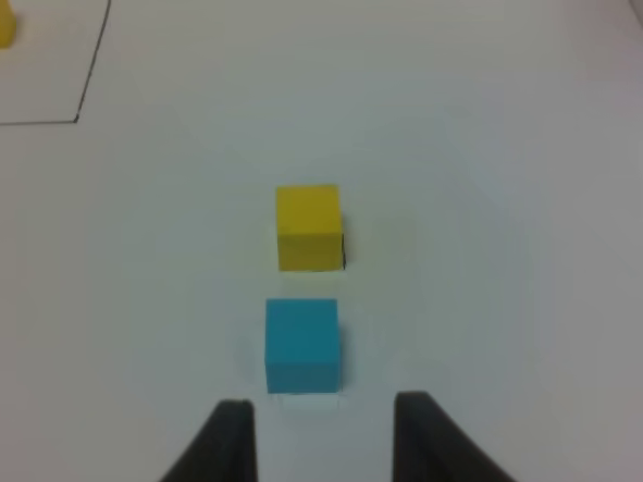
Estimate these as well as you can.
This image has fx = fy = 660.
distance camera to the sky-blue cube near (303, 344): 14.3 inches
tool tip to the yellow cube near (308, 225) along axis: 11.4 inches
